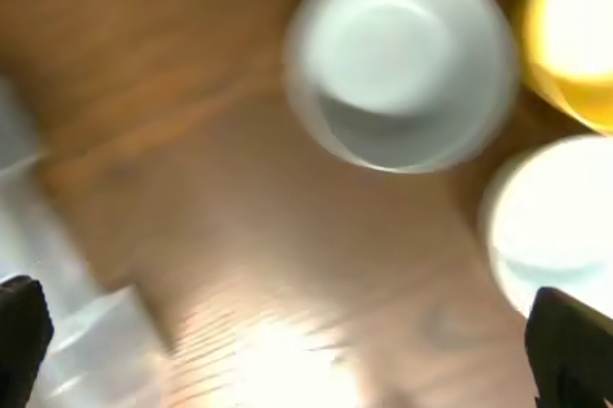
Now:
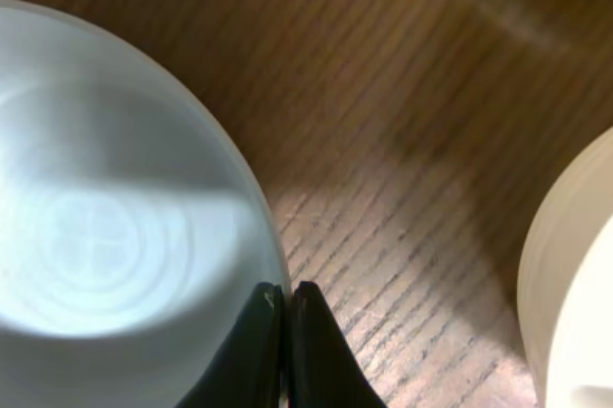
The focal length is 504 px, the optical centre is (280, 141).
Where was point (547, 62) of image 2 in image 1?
[529, 130]
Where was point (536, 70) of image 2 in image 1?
[525, 131]
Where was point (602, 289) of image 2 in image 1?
[520, 221]
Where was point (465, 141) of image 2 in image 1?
[492, 147]
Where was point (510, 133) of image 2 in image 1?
[508, 150]
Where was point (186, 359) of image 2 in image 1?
[359, 192]
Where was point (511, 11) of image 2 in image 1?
[524, 107]
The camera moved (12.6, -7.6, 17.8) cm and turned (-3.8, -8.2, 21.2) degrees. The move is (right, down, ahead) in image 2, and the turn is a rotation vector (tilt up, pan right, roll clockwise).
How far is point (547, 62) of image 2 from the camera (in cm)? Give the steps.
Match in image 1: (529, 130)
Lens distortion: small
Corrected for the turn = (529, 130) rotated by (3.8, 8.2, -21.2) degrees = (598, -17)
Disparity in y = -17 - 62 = -79 px
Pixels from centre = -17 - 141 = -158 px
Depth = (focal length * move down - pixels from centre * move ahead) / disparity = (504 * (-7.6) - (-158) * 17.8) / (-79) = (-3830.4 - (-2812.4)) / (-79) = -1018 / (-79) = 12.9 cm
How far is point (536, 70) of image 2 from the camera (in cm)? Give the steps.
Match in image 1: (525, 131)
Lens distortion: small
Corrected for the turn = (525, 131) rotated by (3.8, 8.2, -21.2) degrees = (594, -15)
Disparity in y = -15 - 70 = -85 px
Pixels from centre = -15 - 141 = -156 px
Depth = (focal length * move down - pixels from centre * move ahead) / disparity = (504 * (-7.6) - (-156) * 17.8) / (-85) = (-3830.4 - (-2776.8)) / (-85) = -1053.6 / (-85) = 12.4 cm
